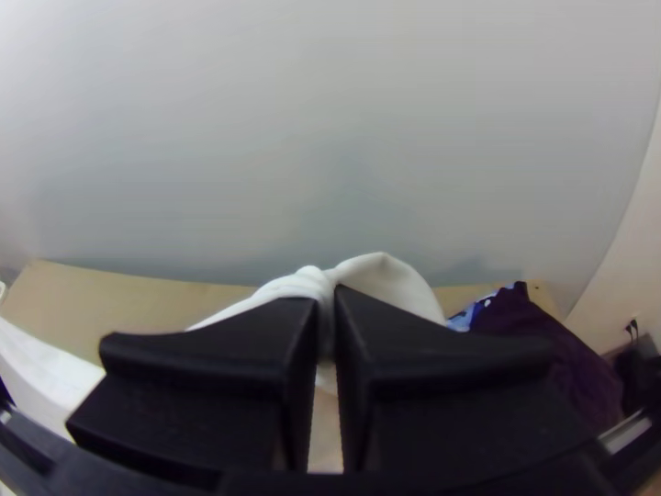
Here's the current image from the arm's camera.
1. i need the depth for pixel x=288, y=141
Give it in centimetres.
41.1 cm
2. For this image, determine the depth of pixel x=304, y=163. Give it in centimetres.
43.4 cm
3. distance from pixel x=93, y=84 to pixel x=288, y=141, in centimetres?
33.4 cm
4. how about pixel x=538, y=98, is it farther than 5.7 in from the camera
yes
